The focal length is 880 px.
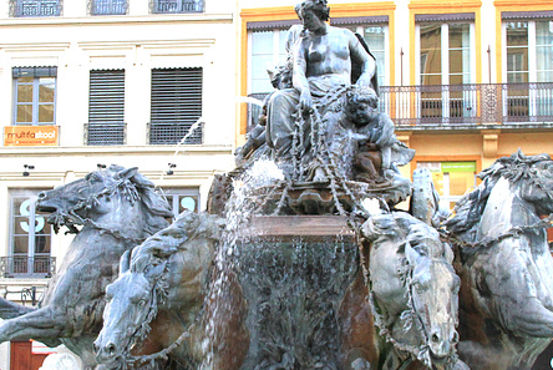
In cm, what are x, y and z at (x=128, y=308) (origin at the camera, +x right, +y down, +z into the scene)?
(-100, 84, 605)

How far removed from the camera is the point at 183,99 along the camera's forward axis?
25.5 metres

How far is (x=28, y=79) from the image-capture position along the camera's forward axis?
26.1m

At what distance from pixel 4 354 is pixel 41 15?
10176mm

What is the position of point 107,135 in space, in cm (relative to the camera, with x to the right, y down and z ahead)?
(-477, -140, 2533)

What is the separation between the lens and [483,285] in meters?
6.86

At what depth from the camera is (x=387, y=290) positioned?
6.17m

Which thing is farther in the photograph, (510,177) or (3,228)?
(3,228)

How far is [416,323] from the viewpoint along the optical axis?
19.1ft

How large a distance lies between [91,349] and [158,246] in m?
1.83

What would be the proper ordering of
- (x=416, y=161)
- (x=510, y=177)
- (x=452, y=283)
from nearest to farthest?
(x=452, y=283)
(x=510, y=177)
(x=416, y=161)

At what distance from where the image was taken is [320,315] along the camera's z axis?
269 inches

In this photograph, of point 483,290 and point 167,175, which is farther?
point 167,175

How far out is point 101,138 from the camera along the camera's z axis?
83.1 ft

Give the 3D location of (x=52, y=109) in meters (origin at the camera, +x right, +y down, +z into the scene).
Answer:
(-6.43, -2.18, 25.87)

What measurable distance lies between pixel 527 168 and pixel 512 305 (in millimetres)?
1275

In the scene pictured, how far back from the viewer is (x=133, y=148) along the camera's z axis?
24.8 m

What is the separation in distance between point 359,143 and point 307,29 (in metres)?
1.42

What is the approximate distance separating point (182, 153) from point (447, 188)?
7.37m

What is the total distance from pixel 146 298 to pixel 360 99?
3273mm

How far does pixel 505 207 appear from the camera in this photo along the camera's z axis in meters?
7.15

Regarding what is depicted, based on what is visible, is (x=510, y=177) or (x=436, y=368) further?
(x=510, y=177)

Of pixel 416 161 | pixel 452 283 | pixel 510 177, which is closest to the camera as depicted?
pixel 452 283
